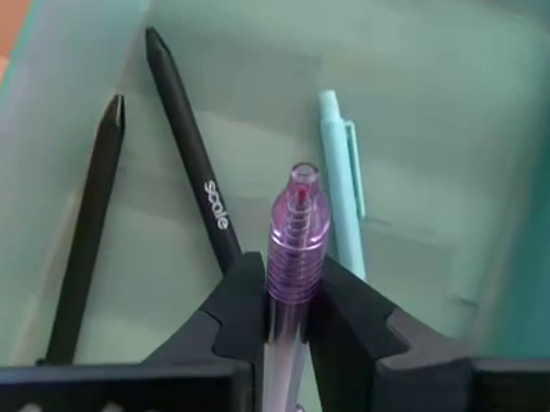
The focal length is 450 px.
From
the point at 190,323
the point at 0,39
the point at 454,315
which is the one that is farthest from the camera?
the point at 454,315

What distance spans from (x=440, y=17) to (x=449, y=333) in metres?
0.132

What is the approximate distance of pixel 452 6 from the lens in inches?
7.48

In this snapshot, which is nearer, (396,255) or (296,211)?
(296,211)

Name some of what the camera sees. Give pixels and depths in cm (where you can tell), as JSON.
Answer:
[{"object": "purple see-through pen", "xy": [295, 244]}, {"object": "teal pen", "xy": [345, 172], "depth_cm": 17.7}]

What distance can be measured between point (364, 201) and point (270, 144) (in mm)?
45

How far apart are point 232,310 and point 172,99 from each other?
11.4 centimetres

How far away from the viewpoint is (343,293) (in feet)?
0.275

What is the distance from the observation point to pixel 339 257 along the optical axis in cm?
18.2

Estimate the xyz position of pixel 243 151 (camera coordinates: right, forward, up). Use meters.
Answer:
(-0.013, 0.179, 0.022)

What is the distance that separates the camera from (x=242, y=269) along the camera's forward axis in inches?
3.68

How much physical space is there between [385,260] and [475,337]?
0.051 m

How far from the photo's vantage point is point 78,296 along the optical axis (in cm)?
16.5

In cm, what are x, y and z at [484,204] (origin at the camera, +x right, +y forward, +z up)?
(8.7, 19.3, 0.1)

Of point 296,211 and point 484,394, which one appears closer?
point 484,394

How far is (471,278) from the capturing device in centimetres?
19.3

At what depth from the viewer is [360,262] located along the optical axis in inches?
7.10

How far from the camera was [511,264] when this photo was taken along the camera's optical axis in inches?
7.69
